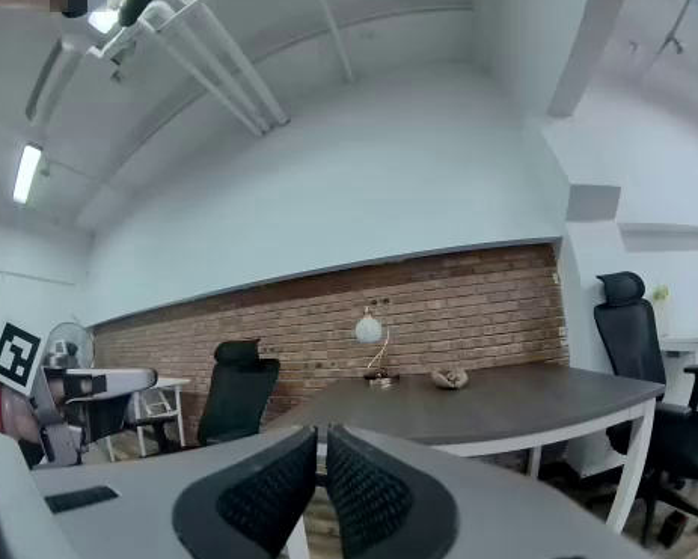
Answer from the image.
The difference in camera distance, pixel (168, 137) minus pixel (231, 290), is forty-seven centimetres.
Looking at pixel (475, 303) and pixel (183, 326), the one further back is pixel (183, 326).
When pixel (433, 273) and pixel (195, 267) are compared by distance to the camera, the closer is pixel (433, 273).
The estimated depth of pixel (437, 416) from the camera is fifty-five centimetres.
